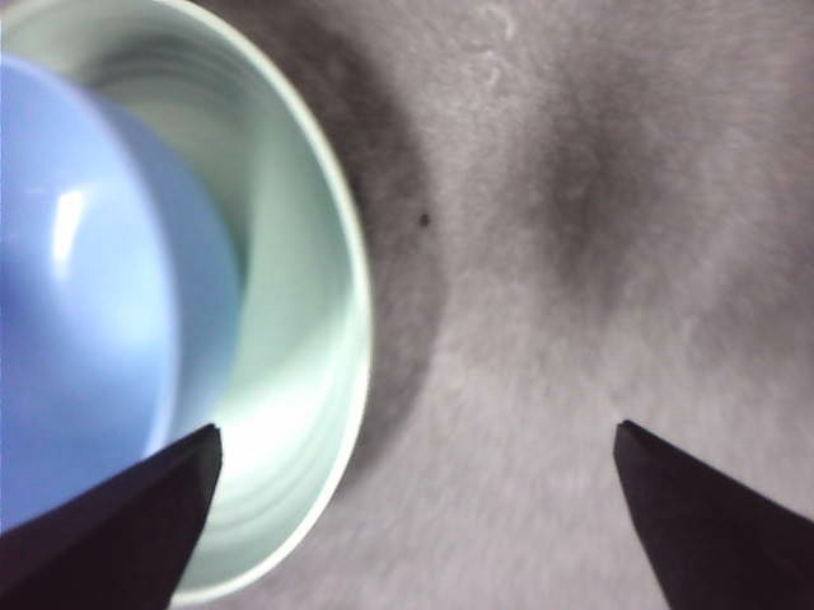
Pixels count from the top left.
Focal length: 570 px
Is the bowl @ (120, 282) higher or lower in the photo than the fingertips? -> Higher
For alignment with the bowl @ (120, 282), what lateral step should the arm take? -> 4.3 in left
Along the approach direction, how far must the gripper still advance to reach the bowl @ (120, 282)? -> Roughly 3.7 in
